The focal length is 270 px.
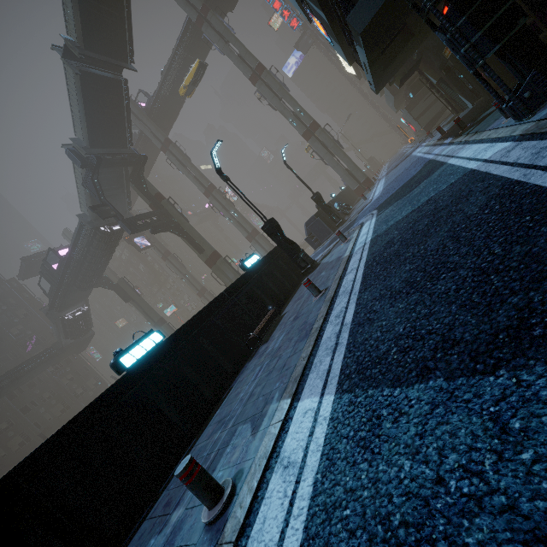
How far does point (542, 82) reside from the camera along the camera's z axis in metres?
5.16

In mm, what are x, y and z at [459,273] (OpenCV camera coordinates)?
(2052, -5, 3020)

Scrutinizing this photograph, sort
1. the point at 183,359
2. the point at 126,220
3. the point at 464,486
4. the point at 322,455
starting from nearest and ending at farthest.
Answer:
the point at 464,486, the point at 322,455, the point at 183,359, the point at 126,220

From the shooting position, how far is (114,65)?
22984 mm

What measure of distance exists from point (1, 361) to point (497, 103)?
207 feet

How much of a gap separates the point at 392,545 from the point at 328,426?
121 centimetres

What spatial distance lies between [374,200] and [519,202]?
13.8 meters

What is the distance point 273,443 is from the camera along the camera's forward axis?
3139 mm

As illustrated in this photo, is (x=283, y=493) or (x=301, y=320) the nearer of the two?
(x=283, y=493)

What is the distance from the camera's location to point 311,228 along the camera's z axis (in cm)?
2014

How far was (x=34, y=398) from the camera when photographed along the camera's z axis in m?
43.1

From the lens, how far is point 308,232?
2033 centimetres

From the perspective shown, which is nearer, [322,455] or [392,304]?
[322,455]

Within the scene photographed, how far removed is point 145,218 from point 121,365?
25.1m

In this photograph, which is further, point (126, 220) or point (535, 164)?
point (126, 220)

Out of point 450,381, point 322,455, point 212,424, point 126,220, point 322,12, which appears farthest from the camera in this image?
point 126,220

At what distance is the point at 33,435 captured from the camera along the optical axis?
4169 cm

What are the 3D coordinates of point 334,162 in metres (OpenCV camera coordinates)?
(7.23, -13.10, 32.38)

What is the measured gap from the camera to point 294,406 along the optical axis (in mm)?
3561

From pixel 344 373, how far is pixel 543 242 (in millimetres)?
2244

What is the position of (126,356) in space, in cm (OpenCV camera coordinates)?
(-320, 182, 596)

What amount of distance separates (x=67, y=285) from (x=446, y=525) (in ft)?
138

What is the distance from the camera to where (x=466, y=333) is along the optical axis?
7.31 ft
